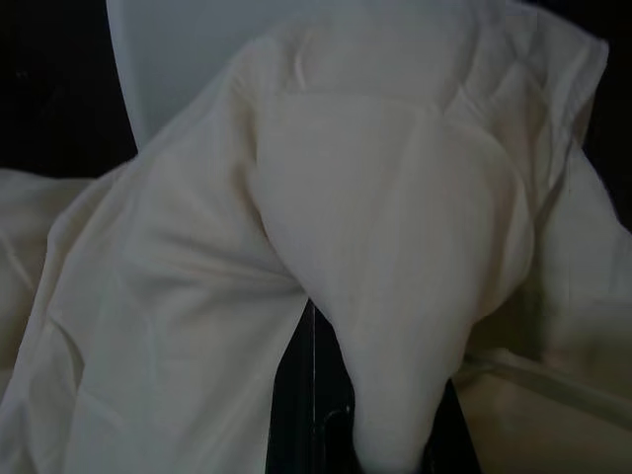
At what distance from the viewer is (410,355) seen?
63 millimetres

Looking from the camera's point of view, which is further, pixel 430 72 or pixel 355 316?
pixel 430 72

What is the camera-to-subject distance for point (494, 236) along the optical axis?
76 mm

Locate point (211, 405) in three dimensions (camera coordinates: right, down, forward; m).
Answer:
(-0.028, 0.046, 0.107)

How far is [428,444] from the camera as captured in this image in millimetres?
60

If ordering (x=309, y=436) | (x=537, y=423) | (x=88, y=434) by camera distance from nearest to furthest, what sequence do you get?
(x=309, y=436), (x=537, y=423), (x=88, y=434)

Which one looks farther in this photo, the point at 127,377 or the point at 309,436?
the point at 127,377

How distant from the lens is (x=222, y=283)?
118mm

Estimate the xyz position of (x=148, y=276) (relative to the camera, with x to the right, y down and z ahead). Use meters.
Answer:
(-0.052, 0.014, 0.124)

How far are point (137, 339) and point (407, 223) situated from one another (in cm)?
9.7

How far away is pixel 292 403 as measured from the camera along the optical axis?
6.5 cm

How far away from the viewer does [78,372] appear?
152 millimetres

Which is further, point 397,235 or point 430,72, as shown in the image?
point 430,72

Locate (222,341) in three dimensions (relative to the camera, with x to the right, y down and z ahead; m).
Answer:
(-0.027, 0.031, 0.114)

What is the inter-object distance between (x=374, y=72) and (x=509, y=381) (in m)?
0.09

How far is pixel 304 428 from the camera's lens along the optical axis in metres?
0.06

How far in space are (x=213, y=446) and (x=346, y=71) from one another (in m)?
0.10

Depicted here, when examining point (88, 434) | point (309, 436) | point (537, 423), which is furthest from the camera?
point (88, 434)

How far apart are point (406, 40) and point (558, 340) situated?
0.10 meters

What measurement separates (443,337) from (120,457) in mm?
108

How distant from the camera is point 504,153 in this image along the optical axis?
0.302 ft

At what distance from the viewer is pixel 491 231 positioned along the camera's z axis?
75mm

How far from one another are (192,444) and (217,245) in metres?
0.05
